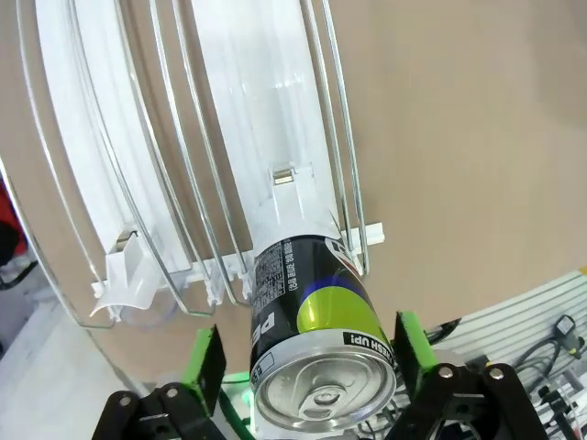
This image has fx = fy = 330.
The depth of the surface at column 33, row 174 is 0.208 m.
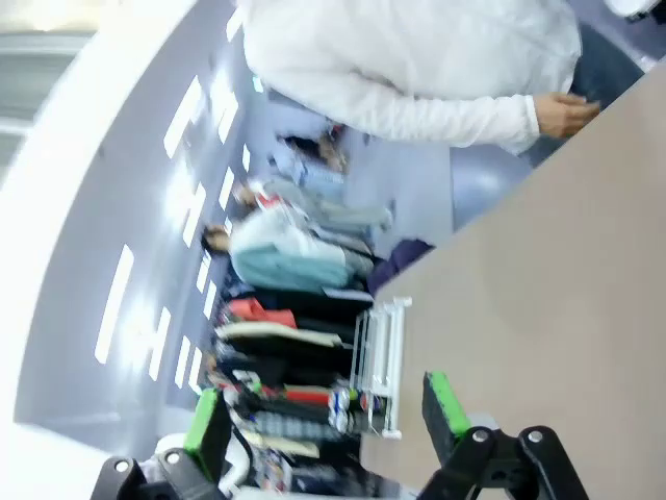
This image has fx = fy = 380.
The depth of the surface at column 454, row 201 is 2.549 m.
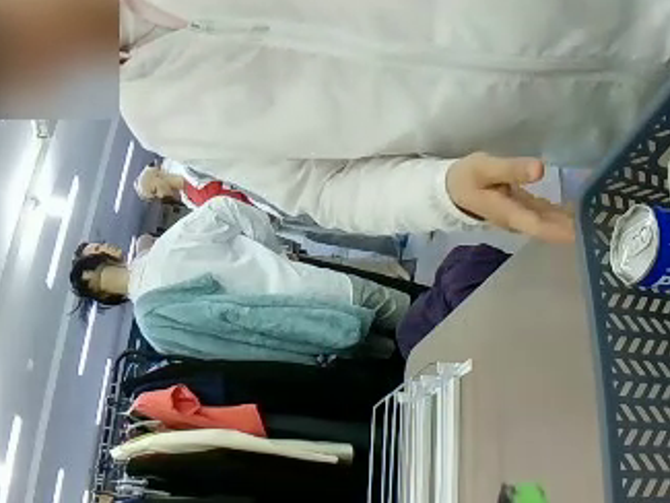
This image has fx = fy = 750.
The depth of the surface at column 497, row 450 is 0.905 m.
